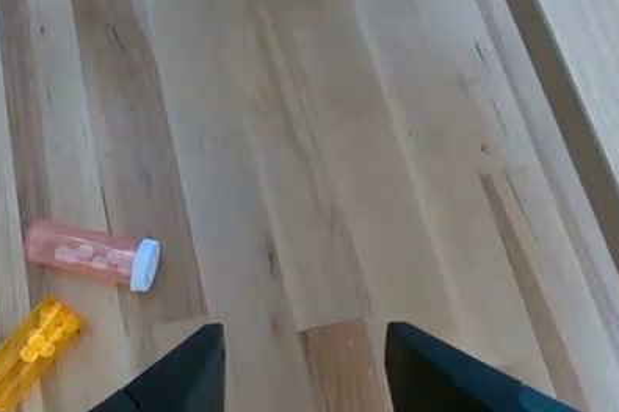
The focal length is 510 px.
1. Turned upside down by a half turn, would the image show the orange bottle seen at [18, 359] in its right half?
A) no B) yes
B)
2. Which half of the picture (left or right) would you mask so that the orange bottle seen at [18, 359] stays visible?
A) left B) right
B)
